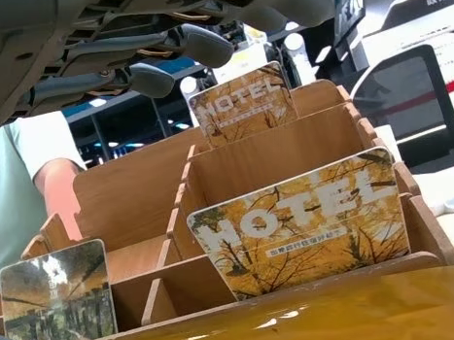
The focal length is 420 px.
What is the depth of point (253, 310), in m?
0.129
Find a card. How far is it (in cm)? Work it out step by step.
Location: (316, 226)
Edges: (209, 255), (398, 199)
Size in pixels = √((398 − 209)² + (255 − 199)²) = 197 px
True size ≈ 5.3 cm
Depth = focal length × true size ÷ size in pixels = 420 × 5.3 ÷ 197 = 11.3 cm
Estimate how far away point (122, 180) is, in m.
0.291
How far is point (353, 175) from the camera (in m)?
0.104
